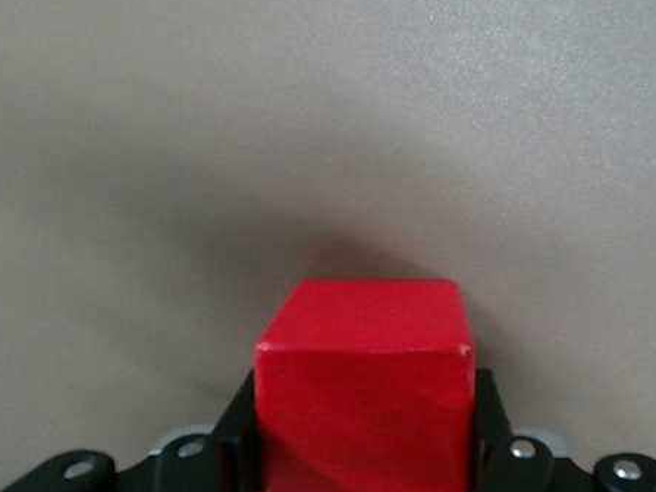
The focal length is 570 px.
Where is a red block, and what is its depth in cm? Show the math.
Pixel: (364, 364)
Edges: (257, 405), (473, 405)
Apparent size = 473 − 257 = 216 px
Actual size ≈ 4.8 cm
Distance from the camera = focal length × actual size / apparent size = 570 × 4.8 / 216 = 12.7 cm
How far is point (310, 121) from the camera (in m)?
0.149
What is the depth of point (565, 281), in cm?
15.6
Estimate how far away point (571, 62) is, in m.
0.146
